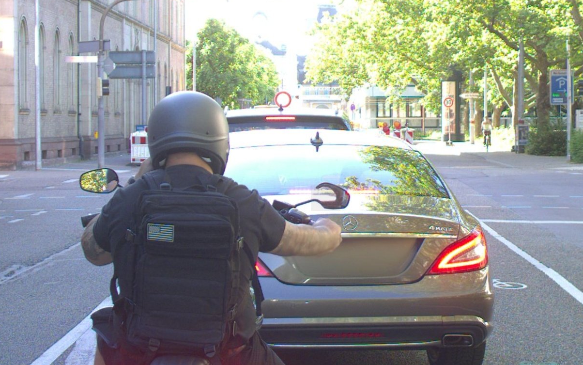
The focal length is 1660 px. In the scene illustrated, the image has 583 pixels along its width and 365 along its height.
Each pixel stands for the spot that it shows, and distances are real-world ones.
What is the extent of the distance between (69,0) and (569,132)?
25086 mm

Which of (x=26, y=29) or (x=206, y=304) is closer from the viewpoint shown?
(x=206, y=304)

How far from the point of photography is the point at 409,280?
28.1 feet

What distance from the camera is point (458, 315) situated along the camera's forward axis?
8638 millimetres

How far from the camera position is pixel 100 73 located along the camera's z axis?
60.9 m

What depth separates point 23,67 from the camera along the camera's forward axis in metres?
48.5

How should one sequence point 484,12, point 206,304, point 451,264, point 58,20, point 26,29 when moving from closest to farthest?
point 206,304, point 451,264, point 26,29, point 58,20, point 484,12

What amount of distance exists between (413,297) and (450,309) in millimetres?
208

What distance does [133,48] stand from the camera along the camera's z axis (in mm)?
64824

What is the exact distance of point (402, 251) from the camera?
343 inches

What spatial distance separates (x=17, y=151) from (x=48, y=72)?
157 inches

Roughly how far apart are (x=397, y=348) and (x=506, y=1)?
203ft

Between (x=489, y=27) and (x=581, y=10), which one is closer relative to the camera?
(x=581, y=10)

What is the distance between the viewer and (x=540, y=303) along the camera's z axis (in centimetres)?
1369

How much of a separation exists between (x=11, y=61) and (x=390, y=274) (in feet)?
134

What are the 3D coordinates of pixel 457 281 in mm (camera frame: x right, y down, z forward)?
(874, 517, 8732)

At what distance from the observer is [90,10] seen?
196 feet

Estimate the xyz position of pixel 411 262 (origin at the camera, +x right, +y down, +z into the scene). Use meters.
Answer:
(0.62, 0.41, 8.61)

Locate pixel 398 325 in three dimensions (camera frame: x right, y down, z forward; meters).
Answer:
(0.55, 0.73, 8.56)

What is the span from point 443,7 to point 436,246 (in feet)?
229

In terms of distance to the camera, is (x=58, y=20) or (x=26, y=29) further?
(x=58, y=20)

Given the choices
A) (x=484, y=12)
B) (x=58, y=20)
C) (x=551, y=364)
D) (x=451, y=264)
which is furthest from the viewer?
(x=484, y=12)

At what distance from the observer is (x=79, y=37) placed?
189 feet
